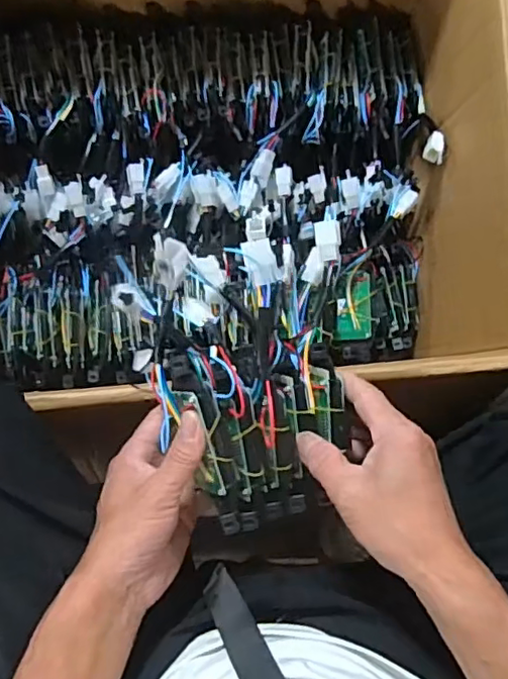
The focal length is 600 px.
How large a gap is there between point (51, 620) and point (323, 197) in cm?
52.3

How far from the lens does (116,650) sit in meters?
0.387

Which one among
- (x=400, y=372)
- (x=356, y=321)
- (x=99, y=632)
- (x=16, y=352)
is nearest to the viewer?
(x=99, y=632)

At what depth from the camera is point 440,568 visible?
35.9 cm

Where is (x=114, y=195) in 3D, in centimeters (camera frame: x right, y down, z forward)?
(-16.0, -16.3, 68.5)

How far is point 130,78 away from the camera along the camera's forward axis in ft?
2.166

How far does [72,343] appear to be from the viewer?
62.5 centimetres

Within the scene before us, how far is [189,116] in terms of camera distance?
2.234 ft

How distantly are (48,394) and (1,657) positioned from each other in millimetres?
178

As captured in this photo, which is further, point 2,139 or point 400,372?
point 2,139

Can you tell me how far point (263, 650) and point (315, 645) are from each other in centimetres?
4.9

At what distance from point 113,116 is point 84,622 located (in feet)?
1.681

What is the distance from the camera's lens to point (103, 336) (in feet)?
2.085

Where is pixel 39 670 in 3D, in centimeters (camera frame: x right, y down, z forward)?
(-13.3, 20.5, 36.3)

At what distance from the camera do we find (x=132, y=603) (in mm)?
394

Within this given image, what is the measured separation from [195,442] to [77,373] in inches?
10.52

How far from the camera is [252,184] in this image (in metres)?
0.687

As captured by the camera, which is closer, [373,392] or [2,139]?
[373,392]

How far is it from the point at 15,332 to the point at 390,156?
46.8 cm

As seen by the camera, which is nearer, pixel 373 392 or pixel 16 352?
pixel 373 392

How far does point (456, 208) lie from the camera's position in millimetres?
654

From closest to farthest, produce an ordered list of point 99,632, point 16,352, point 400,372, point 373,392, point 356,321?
1. point 99,632
2. point 373,392
3. point 400,372
4. point 16,352
5. point 356,321

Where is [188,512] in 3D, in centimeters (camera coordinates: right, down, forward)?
(-5.1, 13.2, 45.2)
